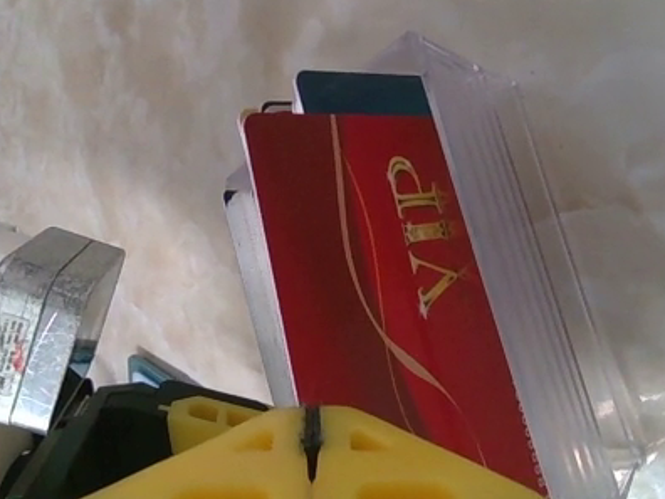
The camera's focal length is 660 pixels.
- What lateral offset do the fingertips have to make up to be aligned with the teal card at (361,93)?
- right by 1.0 centimetres
- how to center the jaws on the red card at (395,306)? left or right, up or down, how much
- right by 1.5 centimetres, then up by 0.1 centimetres
- Along the approach vector, what's the offset from the TCP to the teal card at (361,93)?
1: 6.3 centimetres
2: 12.7 centimetres
- 1
- 1.5 centimetres forward along the gripper axis — would that still leave it short of the red card at (395,306)?
1: Yes
2: No
- 1
- How big a vertical shift, in the gripper's own frame, aims the gripper at the teal card at (361,93)?
1: down by 3.2 centimetres
2: up by 3.2 centimetres
- 2
